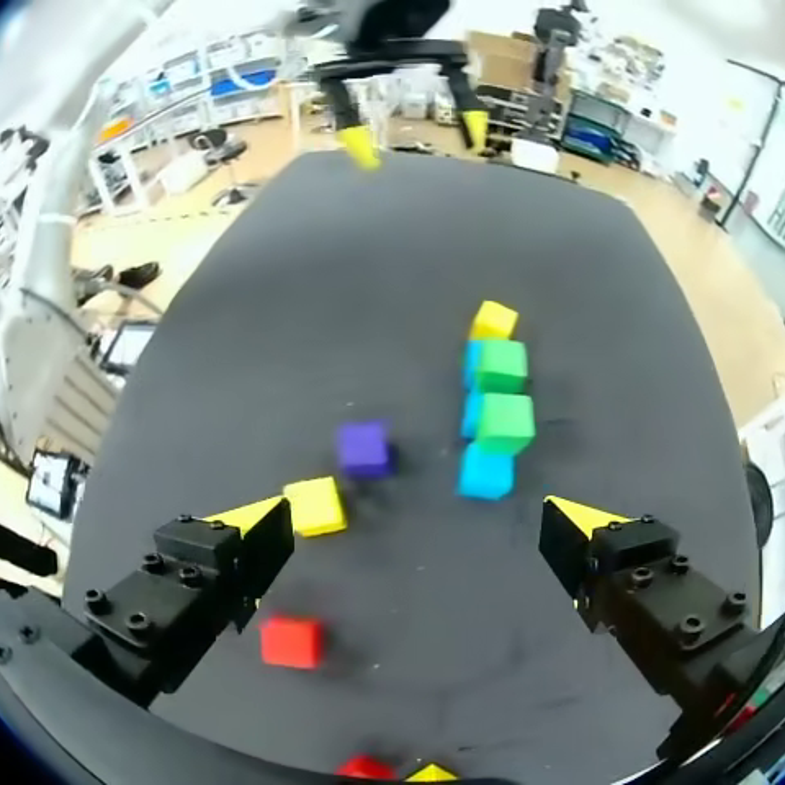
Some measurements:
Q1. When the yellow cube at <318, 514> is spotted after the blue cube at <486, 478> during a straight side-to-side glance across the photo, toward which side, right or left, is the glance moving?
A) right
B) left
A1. B

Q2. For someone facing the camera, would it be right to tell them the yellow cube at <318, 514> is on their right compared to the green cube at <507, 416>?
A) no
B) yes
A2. B

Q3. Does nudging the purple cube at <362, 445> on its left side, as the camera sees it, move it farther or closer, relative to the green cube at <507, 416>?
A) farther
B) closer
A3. B

